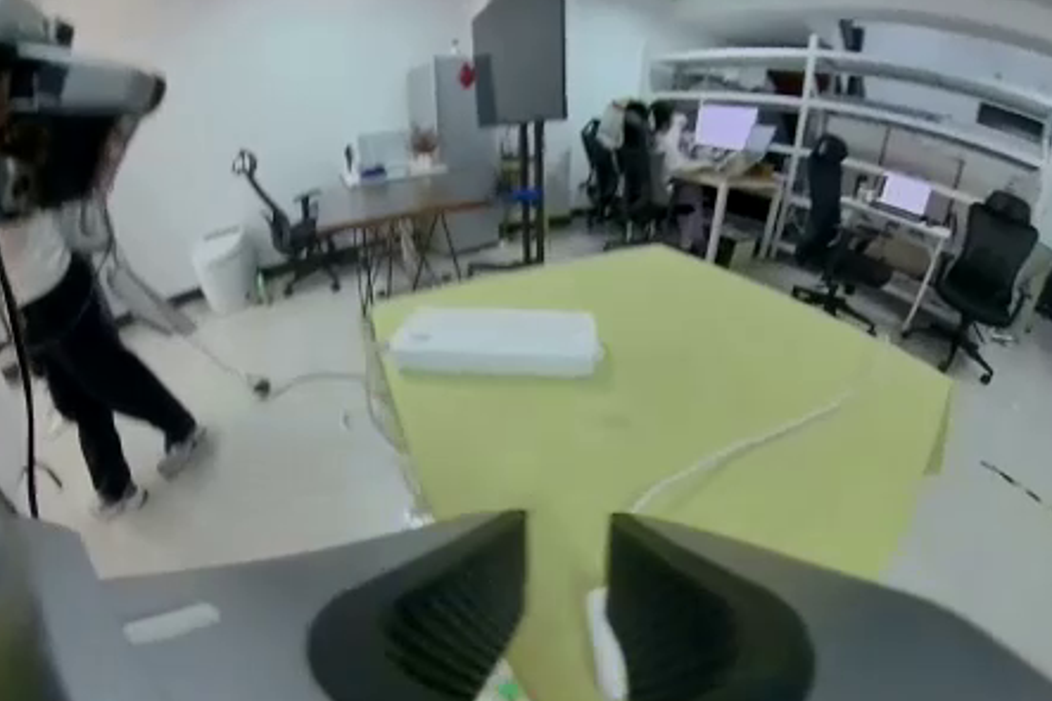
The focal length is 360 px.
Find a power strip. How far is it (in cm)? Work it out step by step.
Position in the image: (499, 348)
Opposite edges: (390, 344), (599, 344)
Size in the image = 599 - 390 = 209 px
Actual size: about 21.9 cm
Distance = focal length * actual size / size in the image = 360 * 21.9 / 209 = 37.7 cm
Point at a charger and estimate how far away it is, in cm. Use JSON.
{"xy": [599, 642], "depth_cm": 15.5}
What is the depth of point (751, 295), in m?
0.55
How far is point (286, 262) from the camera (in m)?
2.47
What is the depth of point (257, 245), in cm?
228.5
